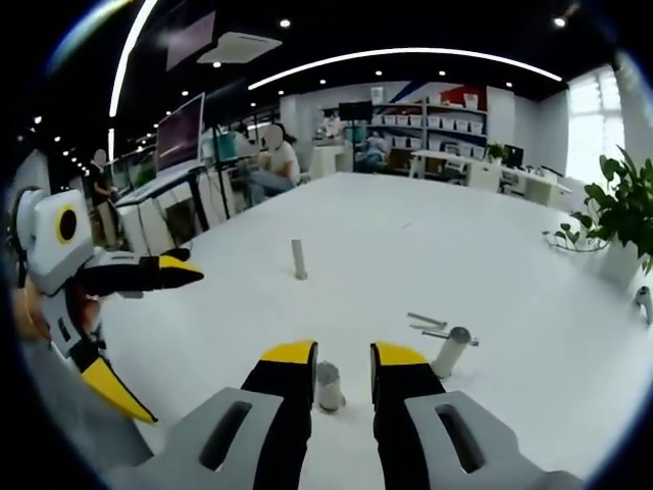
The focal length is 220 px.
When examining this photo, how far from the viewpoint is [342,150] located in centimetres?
383.7

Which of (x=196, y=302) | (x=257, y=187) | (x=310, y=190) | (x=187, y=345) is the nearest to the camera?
(x=187, y=345)

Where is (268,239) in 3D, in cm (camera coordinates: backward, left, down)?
(-45.6, 15.0, -2.0)

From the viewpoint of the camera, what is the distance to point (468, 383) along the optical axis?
15.6 centimetres

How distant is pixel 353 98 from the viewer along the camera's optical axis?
4.78 m

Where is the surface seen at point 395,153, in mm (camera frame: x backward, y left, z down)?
(-4858, -1425, -2349)

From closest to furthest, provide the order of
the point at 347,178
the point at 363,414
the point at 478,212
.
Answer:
the point at 363,414, the point at 478,212, the point at 347,178

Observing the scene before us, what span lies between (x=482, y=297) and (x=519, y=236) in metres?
0.33

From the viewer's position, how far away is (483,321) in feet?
0.73

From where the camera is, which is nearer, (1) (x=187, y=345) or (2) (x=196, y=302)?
(1) (x=187, y=345)

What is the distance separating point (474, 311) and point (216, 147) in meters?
2.01

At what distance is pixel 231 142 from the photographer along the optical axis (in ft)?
5.10

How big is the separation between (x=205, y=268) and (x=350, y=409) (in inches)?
13.90

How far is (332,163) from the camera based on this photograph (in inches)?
142.78

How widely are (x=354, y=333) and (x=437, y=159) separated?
4.91m

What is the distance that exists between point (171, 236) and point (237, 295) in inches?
77.87

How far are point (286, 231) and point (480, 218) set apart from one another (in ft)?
1.74

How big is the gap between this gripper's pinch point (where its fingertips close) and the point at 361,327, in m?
0.12

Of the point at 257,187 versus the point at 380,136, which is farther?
the point at 380,136

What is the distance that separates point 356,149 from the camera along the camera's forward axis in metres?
4.17

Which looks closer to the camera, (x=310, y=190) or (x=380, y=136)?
(x=310, y=190)

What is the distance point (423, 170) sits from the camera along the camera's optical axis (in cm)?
434.4

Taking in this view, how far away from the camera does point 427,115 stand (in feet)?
13.31

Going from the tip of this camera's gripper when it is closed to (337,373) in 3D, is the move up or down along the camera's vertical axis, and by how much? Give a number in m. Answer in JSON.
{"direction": "down", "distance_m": 0.021}

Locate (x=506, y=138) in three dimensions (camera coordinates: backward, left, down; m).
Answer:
(-3.277, -3.818, -2.495)

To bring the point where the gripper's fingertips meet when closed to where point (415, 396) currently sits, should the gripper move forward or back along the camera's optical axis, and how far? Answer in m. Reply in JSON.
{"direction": "back", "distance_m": 0.070}

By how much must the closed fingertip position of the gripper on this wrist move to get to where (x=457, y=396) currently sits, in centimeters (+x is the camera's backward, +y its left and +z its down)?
(7.7, -3.4, -1.5)
